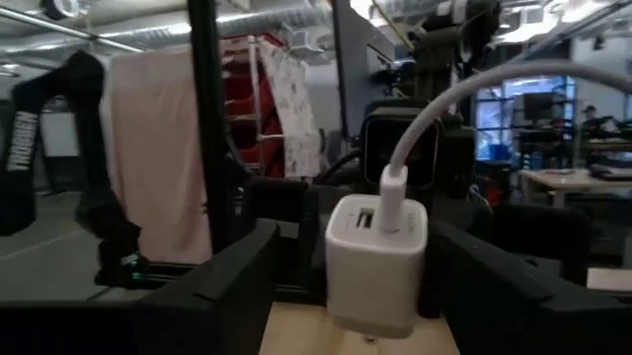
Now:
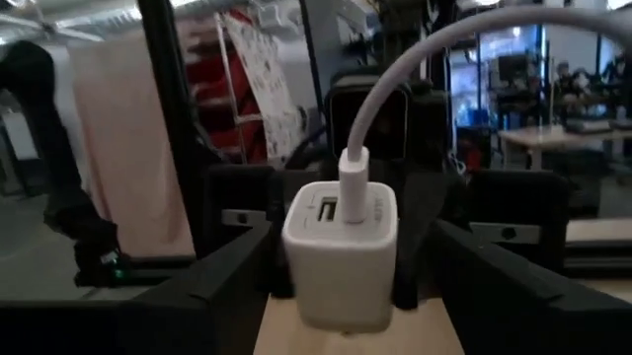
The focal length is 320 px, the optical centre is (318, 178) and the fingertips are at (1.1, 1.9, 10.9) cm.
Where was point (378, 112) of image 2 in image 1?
[418, 139]
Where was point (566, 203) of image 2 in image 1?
[588, 247]
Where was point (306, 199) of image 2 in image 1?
[347, 208]
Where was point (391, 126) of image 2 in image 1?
[421, 156]
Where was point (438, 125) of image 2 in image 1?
[466, 158]
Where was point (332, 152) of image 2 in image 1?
[364, 174]
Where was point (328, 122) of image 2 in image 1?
[361, 146]
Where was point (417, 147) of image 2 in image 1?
[443, 177]
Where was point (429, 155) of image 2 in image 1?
[454, 186]
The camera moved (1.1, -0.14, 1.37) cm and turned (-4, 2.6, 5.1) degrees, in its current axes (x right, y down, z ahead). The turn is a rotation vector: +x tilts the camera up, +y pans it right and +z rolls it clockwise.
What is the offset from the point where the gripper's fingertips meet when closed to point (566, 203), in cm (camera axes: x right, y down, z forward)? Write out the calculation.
In image 1: (588, 247)
Lens distortion: small
Corrected for the turn = (588, 247) rotated by (4, -2.6, -5.1) degrees = (565, 199)
Parallax in y = 199 − 203 = -4 px, too small to triangulate
Depth by eye ≈ 14.9 cm
Right of the camera ≈ 11.7 cm
Down from the camera ≈ 1.2 cm
Offset = (right, down, depth) − fingertips = (11.7, 1.2, 14.9) − (1.1, 1.9, 10.9) = (10.6, -0.7, 4.0) cm
Would the fingertips close on that exact spot? no
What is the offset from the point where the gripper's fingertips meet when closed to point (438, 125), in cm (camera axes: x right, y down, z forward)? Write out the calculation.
In image 1: (466, 158)
Lens distortion: small, but the shift is too small to rely on once the turn is undone
Depth by eye ≈ 17.4 cm
Right of the camera = (x − centre x) × depth / focal length = (438 − 318) × 17.4 / 320 = 6.5 cm
Down from the camera = (y − centre y) × depth / focal length = (125 − 178) × 17.4 / 320 = -2.9 cm
Offset = (right, down, depth) − fingertips = (6.5, -2.9, 17.4) − (1.1, 1.9, 10.9) = (5.4, -4.8, 6.5) cm
Would the fingertips close on that exact spot? no
